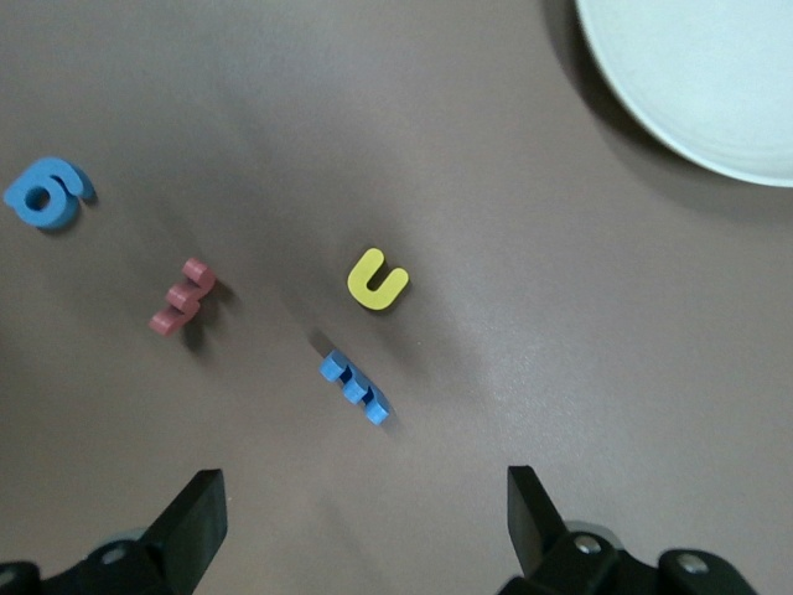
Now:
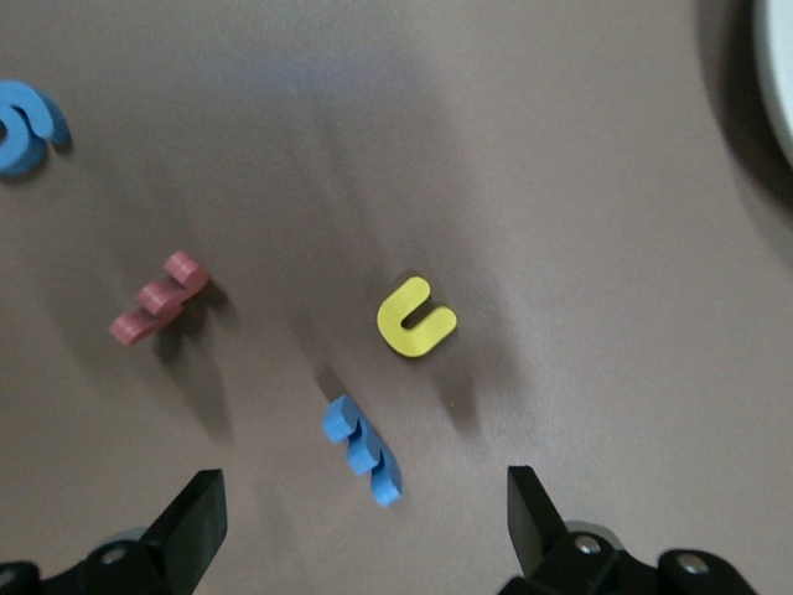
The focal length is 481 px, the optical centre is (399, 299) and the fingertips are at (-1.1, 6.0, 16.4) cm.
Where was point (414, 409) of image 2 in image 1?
[390, 351]
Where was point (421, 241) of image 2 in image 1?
[372, 221]
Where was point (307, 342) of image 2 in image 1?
[299, 314]
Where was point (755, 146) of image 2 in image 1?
[609, 105]
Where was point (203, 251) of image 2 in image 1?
[208, 258]
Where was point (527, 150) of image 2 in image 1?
[438, 138]
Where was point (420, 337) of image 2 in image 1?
[383, 294]
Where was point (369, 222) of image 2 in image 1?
[330, 214]
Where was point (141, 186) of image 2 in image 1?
[153, 218]
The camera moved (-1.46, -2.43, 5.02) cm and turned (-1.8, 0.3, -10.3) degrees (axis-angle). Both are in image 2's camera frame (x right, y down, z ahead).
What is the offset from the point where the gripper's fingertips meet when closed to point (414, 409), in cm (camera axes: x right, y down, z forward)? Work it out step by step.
Match in image 1: (390, 351)
Lens distortion: small
With the camera's turn undone = (390, 351) rotated by (1.8, -0.3, 10.3) degrees = (380, 333)
Disparity in y = 333 − 409 = -76 px
Pixels from centre = 333 − 299 = 34 px
Depth = (focal length × move down − pixels from centre × move ahead) / disparity = (481 × (-2.43) − 34 × 5.02) / (-76) = (-1168.83 − 170.68) / (-76) = -1339.51 / (-76) = 17.6 cm
Right of the camera = (x − centre x) × depth / focal length = (414 − 399) × 17.6 / 481 = 0.5 cm
Down from the camera = (y − centre y) × depth / focal length = (409 − 299) × 17.6 / 481 = 4.0 cm
Offset = (right, down, depth) − fingertips = (0.5, 4.0, 17.6) − (-1.1, 6.0, 16.4) = (1.6, -2.0, 1.2) cm
If I closed now, would that point be between the fingertips? maybe
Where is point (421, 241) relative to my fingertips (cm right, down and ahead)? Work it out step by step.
Match in image 1: (372, 221)
Lens distortion: small
With the camera's turn undone = (372, 221) rotated by (1.8, -0.3, 10.3) degrees = (385, 202)
Disparity in y = 202 − 241 = -39 px
Pixels from centre = 202 − 299 = -97 px
Depth = (focal length × move down − pixels from centre × move ahead) / disparity = (481 × (-2.43) − (-97) × 5.02) / (-39) = (-1168.83 − (-486.94)) / (-39) = -681.89 / (-39) = 17.5 cm
Right of the camera = (x − centre x) × depth / focal length = (421 − 399) × 17.5 / 481 = 0.8 cm
Down from the camera = (y − centre y) × depth / focal length = (241 − 299) × 17.5 / 481 = -2.1 cm
Offset = (right, down, depth) − fingertips = (0.8, -2.1, 17.5) − (-1.1, 6.0, 16.4) = (1.9, -8.1, 1.1) cm
If I closed now, would that point be between the fingertips? no
